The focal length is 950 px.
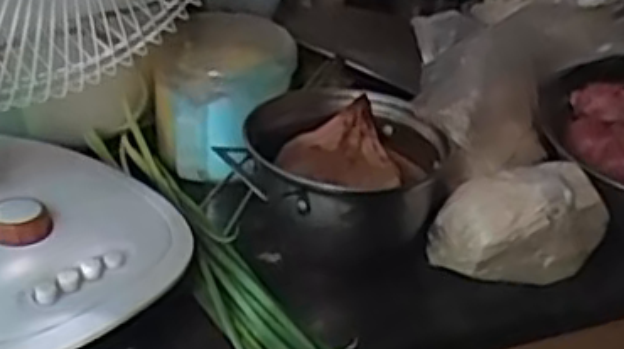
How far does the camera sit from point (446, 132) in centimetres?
72.4

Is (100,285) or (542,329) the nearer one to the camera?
(100,285)

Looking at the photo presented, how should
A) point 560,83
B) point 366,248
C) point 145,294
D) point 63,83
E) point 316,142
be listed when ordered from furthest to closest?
point 560,83 > point 316,142 > point 366,248 > point 145,294 > point 63,83

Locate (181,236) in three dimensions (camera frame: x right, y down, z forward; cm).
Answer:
(-8.9, 4.3, 65.7)

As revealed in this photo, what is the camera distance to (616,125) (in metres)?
0.834

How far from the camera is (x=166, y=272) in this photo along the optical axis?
63.3cm

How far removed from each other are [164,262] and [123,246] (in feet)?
0.092

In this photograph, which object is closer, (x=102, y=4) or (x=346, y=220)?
(x=102, y=4)

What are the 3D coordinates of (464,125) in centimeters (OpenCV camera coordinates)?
(11.3, -3.6, 70.6)

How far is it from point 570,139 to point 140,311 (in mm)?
419

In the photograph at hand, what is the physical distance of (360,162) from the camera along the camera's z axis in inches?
29.78

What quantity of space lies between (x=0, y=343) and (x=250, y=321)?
163mm

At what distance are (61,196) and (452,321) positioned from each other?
11.23 inches

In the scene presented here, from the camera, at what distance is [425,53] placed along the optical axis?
0.714m

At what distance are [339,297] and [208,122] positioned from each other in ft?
0.585

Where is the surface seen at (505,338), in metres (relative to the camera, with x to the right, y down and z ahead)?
(0.142, 0.120, 0.692)

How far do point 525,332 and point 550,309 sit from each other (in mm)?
28

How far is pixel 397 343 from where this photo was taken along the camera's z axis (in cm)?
65.5

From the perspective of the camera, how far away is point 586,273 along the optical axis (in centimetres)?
72.3

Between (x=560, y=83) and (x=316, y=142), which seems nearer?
(x=316, y=142)

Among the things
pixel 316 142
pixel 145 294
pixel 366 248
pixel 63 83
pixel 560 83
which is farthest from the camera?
pixel 560 83

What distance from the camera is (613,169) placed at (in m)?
0.778

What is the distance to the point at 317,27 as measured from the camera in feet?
3.048
